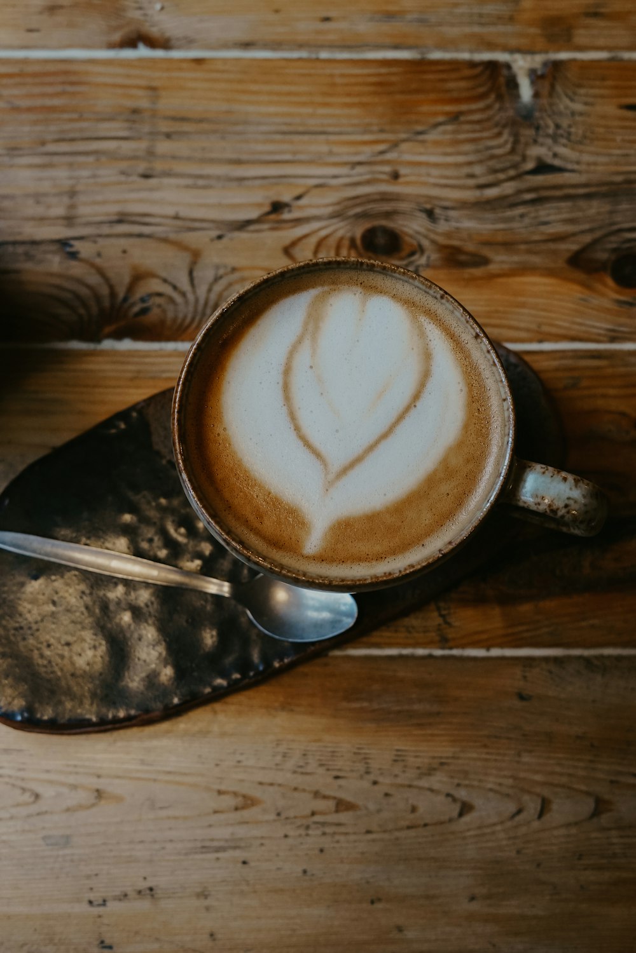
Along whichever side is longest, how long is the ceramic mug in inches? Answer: 4.8 inches
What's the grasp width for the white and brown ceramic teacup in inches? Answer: 3.6 inches
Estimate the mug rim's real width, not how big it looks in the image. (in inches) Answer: 3.7 inches
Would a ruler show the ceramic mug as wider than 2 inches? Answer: Yes
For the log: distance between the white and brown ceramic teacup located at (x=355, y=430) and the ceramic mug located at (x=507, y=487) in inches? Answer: 1.8 inches
